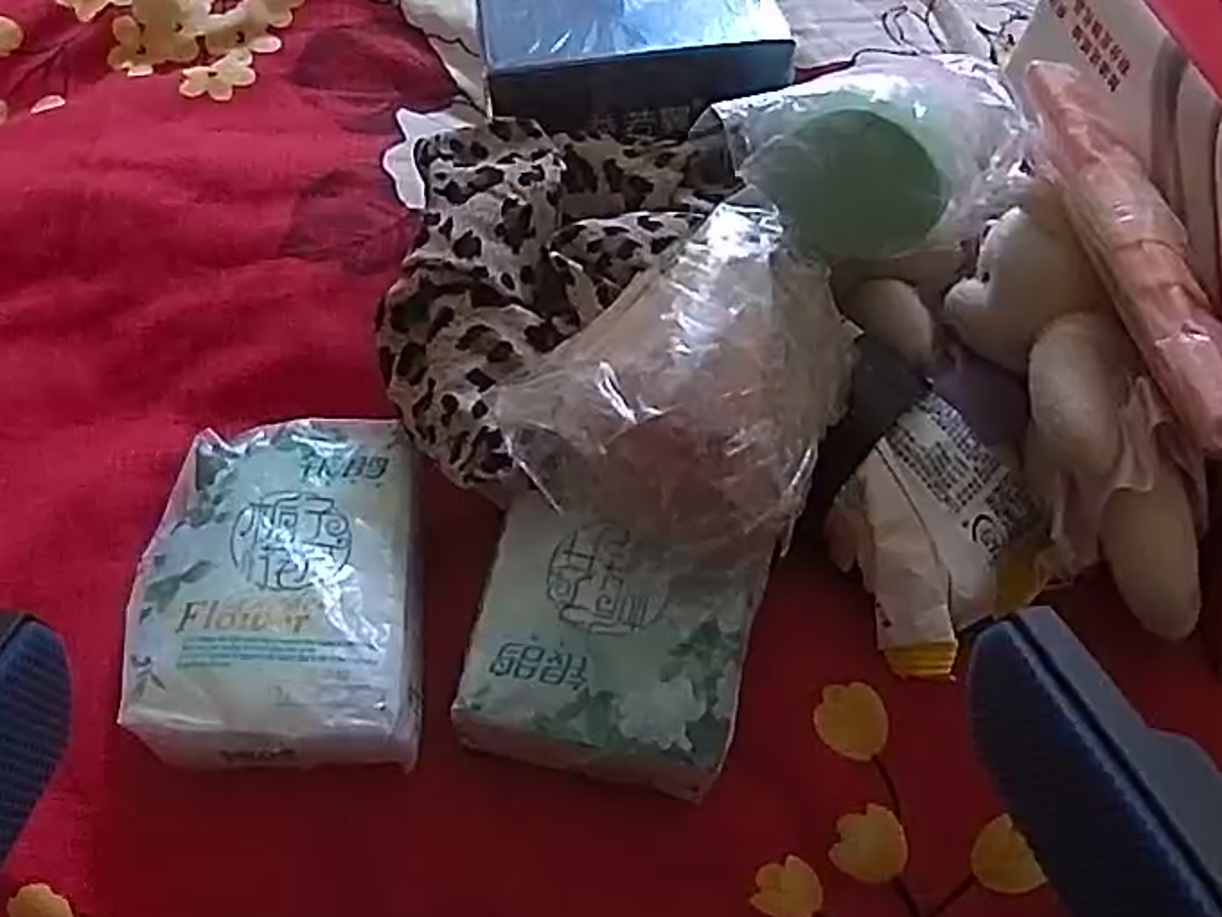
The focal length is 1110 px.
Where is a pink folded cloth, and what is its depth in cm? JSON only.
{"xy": [1152, 270], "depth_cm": 19.9}
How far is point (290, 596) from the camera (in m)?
0.208
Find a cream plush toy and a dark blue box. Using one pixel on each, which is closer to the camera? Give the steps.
Cream plush toy: at (1062, 378), depth ~ 20.9 cm
Dark blue box: at (631, 18), depth ~ 26.5 cm
Comparison: 20.9 < 26.5
Closer: cream plush toy
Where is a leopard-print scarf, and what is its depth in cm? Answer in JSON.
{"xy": [523, 252], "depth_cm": 23.6}
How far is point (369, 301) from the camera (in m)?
0.285
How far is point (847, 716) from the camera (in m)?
0.216
